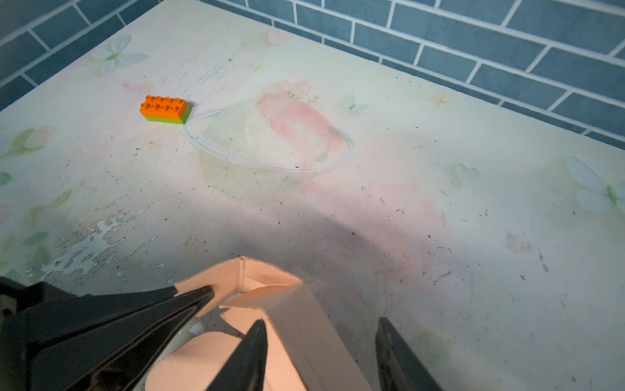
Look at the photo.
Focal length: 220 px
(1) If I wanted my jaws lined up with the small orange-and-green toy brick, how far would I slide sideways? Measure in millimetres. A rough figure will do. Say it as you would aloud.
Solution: left two hundred twenty-seven millimetres
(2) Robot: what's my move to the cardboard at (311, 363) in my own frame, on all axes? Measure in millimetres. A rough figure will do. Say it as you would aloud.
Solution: left two millimetres, down thirty-four millimetres, forward seven millimetres
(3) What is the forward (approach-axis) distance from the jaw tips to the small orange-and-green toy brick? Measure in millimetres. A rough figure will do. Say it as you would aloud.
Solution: three hundred eleven millimetres
